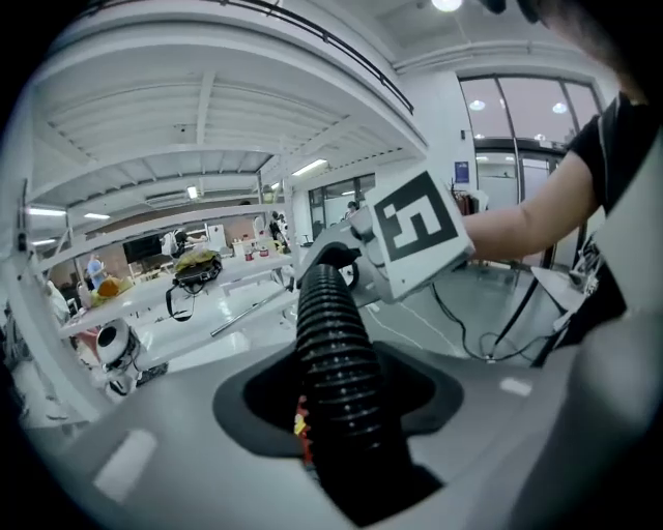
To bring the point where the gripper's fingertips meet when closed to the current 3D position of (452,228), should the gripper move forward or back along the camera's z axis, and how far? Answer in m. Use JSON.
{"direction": "back", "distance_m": 0.032}

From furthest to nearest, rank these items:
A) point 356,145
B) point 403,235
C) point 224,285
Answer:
point 356,145
point 224,285
point 403,235

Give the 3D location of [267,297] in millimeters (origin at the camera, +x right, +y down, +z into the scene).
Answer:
(-612, 288, 1327)

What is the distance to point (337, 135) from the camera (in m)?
2.160

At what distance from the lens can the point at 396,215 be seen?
107 mm

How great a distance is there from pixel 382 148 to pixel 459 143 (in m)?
1.745

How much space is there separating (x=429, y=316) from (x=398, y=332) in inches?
18.00

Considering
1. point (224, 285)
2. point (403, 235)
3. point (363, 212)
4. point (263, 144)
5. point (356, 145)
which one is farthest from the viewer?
point (356, 145)

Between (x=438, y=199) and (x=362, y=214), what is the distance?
0.067m

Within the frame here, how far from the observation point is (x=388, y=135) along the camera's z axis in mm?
2046

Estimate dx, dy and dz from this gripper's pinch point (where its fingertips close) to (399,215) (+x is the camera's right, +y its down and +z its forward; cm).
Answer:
(3.8, -9.0, -0.4)

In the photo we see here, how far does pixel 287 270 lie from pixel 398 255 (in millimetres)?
4192

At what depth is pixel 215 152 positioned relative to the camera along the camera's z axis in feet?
2.558

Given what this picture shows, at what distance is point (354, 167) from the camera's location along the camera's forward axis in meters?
4.234

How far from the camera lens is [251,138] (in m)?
2.075

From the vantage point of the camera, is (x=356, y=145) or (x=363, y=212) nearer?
(x=363, y=212)

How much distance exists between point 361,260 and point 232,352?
5.732ft

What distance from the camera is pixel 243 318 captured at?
3.470ft

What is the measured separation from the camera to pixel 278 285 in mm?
1580

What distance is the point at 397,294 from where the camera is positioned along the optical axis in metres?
0.109

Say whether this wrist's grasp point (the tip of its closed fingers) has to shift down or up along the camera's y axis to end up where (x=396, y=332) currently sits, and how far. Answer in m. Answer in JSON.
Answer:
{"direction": "down", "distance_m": 0.564}

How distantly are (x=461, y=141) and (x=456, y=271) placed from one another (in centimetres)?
274.4

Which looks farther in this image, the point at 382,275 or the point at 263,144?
the point at 263,144

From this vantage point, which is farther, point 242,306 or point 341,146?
point 341,146

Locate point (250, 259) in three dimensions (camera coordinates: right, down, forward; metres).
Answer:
(-0.635, -0.048, 1.075)

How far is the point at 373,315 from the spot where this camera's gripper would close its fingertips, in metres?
1.619

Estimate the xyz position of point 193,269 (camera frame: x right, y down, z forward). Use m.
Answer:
(-0.862, 0.024, 0.753)
